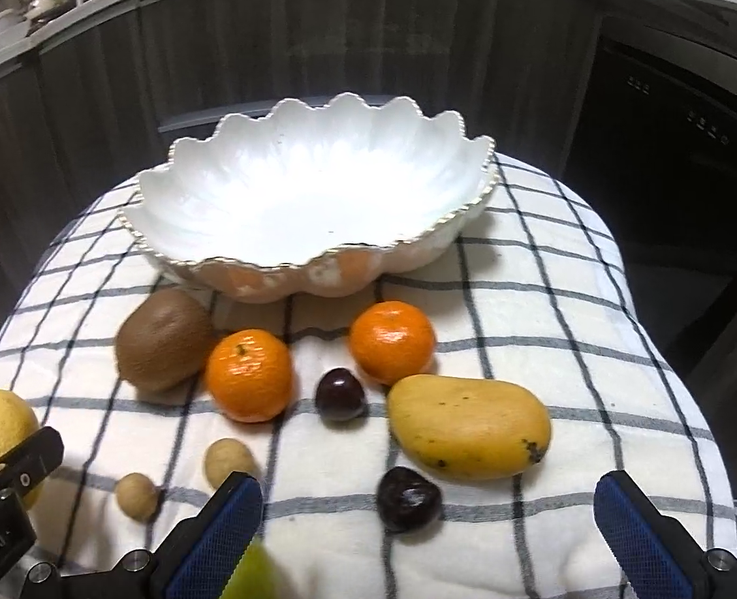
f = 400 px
**How far is the empty white scalloped bowl at (309, 201) from me, looking through this camera?**
35.2 centimetres

**What is the distance between the camera and the spot at (688, 338)?**
42.8 centimetres

**How much is the distance from the brown kiwi at (162, 348) to the green fruit at (244, 592)?**
12.9 centimetres

**What's the camera's distance to the black appliance at (702, 168)?**
38.2 centimetres

**I'd like the distance from the camera to the yellow mango at (467, 425).**
15.9 centimetres

**Quick one: the green fruit at (244, 592) nearer the lens than the spot at (562, 486)?**
Yep

**At what distance from the camera does the brown kiwi at (162, 348) appear?**
19.2 centimetres

